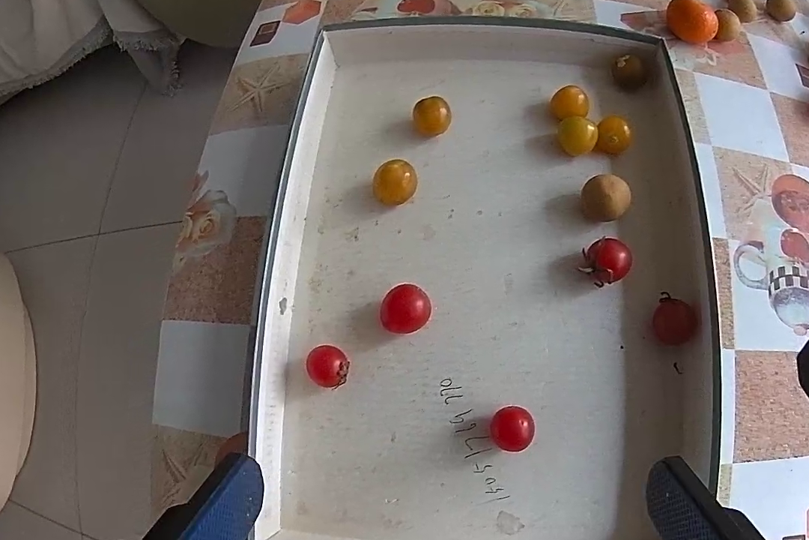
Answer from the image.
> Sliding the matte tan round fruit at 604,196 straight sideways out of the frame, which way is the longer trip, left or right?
left
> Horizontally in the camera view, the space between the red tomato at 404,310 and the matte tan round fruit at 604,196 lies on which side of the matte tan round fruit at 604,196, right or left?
left
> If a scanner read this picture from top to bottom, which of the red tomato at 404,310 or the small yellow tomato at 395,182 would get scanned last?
the red tomato
